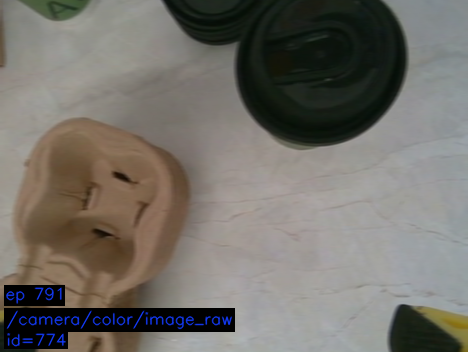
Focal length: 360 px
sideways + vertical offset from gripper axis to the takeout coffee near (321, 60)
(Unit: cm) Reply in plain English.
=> Move 5.5 cm right and 5.1 cm up to align with the takeout coffee near (321, 60).
